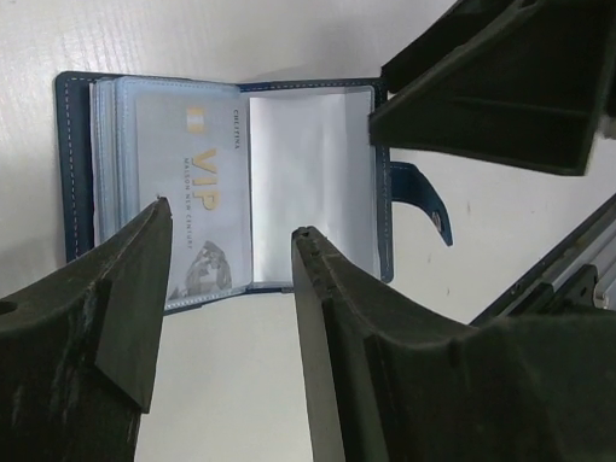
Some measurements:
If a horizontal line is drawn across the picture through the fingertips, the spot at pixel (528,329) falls below it.
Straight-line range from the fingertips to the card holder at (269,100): 9.7 cm.
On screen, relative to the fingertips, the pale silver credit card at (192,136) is higher.
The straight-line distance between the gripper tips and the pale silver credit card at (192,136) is 6.6 cm.
